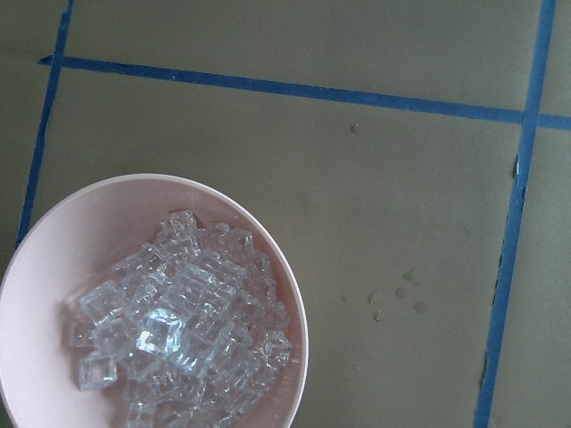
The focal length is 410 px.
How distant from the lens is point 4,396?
26.0 cm

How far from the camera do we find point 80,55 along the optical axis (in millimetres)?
369

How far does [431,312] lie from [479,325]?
3.6 centimetres

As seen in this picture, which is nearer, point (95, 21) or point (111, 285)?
point (111, 285)

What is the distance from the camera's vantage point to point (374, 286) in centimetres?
32.4

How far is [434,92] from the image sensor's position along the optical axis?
1.067 feet

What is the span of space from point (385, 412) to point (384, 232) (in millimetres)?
139

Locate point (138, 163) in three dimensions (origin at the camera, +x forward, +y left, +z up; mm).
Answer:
(357, 128, 42)

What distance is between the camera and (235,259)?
30.3cm

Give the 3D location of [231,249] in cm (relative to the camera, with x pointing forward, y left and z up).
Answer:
(30.2, 4.0, -2.7)

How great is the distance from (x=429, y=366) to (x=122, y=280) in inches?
9.57

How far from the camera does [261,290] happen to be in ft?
0.988

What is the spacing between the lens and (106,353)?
0.307 metres

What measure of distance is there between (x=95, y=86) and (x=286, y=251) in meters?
0.224

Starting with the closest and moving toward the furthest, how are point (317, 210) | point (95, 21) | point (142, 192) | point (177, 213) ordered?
point (142, 192) → point (177, 213) → point (317, 210) → point (95, 21)

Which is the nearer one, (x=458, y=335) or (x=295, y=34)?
(x=458, y=335)

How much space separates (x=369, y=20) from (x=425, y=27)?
44mm

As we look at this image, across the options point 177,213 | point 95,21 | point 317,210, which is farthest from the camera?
point 95,21

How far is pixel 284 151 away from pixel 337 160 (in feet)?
0.146

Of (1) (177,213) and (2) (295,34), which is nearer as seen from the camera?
(1) (177,213)

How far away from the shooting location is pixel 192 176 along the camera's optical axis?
0.349m

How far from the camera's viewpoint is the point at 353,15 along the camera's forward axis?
0.337 m

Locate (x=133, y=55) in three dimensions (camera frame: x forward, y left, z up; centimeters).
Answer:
(36.2, 13.5, 13.8)
